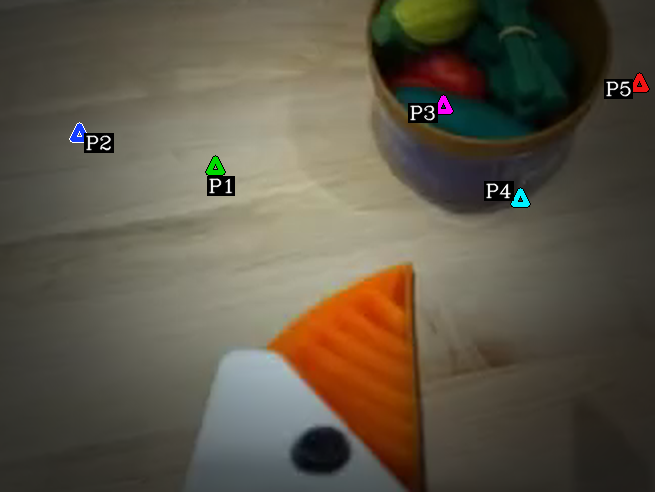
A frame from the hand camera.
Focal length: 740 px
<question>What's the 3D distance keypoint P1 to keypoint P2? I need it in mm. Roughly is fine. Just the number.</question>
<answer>87</answer>
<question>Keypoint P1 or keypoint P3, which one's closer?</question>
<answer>keypoint P3</answer>
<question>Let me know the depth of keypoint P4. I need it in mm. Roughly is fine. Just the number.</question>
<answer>470</answer>
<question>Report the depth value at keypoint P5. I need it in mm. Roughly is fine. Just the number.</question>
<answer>497</answer>
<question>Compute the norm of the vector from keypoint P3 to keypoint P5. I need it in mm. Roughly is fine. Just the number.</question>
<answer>174</answer>
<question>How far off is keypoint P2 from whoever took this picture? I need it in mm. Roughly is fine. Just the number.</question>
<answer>493</answer>
